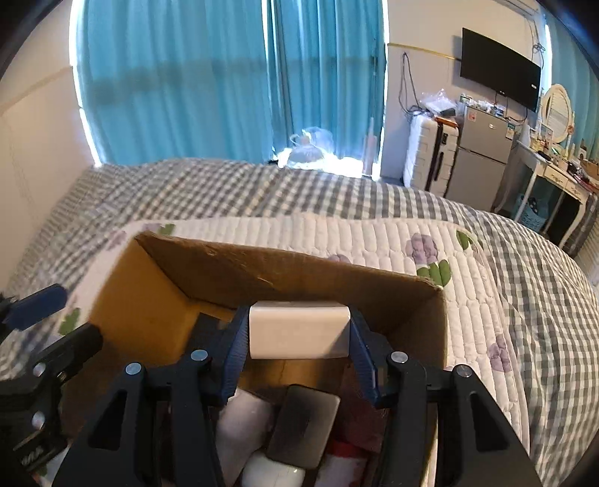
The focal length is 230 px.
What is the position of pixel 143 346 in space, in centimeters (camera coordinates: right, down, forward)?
(-13.5, 8.2, 15.5)

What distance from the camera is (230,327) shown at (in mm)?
93

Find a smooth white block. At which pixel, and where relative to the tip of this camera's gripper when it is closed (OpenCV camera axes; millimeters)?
(300, 330), offset (-1, 0, -24)

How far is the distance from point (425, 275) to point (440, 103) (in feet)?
4.670

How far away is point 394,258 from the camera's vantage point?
23.8 centimetres

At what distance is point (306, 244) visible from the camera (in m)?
0.257

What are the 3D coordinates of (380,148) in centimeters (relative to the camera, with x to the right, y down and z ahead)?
(66.8, -85.8, 169.6)

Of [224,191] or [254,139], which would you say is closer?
[224,191]

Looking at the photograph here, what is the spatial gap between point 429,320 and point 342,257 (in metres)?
0.139

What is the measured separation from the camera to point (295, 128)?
1839mm

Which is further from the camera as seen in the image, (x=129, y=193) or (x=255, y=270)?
(x=129, y=193)

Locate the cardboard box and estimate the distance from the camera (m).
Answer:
[112,300], 0.126 m

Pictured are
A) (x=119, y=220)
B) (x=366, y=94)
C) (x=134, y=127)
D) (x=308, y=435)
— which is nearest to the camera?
(x=308, y=435)

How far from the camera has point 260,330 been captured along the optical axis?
10.5 cm

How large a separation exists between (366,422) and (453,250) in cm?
21.5

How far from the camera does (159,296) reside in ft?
0.578

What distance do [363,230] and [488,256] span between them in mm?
176

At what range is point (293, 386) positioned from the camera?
143 mm

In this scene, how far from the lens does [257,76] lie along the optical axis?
1328 mm
